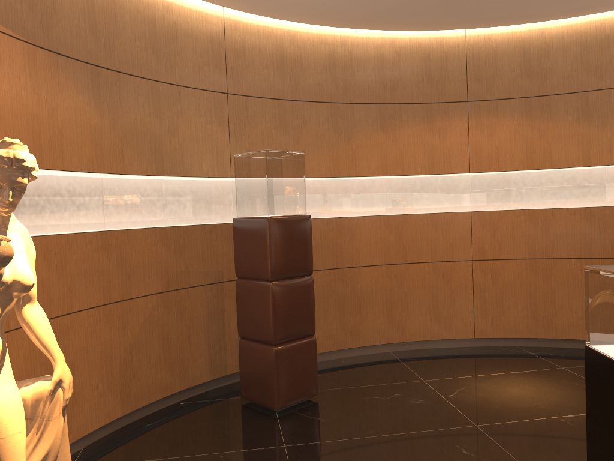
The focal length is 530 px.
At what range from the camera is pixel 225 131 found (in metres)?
4.70

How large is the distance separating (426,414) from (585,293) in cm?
182

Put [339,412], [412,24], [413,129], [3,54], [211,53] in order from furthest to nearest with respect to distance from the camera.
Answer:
[413,129] > [412,24] > [211,53] > [339,412] > [3,54]

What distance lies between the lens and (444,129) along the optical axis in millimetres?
5569

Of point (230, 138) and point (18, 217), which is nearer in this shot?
point (18, 217)

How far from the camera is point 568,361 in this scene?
5062mm

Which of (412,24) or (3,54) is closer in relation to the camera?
(3,54)

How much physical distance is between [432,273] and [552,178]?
5.08 ft

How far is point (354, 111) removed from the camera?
5.41m

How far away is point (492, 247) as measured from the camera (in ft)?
18.3

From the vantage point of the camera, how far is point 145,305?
13.3 feet

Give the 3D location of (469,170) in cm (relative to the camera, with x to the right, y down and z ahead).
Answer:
(171, -63, 559)

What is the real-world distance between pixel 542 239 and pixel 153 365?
3.99 metres

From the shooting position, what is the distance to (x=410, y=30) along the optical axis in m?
5.41

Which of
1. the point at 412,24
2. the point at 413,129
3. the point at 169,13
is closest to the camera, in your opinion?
the point at 169,13

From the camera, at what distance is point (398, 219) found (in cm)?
556

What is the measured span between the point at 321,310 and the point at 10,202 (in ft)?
12.3

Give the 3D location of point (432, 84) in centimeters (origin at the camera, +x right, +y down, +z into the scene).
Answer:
(131, -152, 555)

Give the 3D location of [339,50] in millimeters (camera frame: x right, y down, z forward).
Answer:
(322, -1809, 5338)

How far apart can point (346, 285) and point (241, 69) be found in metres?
2.33

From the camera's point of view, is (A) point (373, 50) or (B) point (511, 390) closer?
(B) point (511, 390)

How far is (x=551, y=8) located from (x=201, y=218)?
3746 millimetres

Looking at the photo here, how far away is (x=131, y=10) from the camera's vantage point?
398 cm
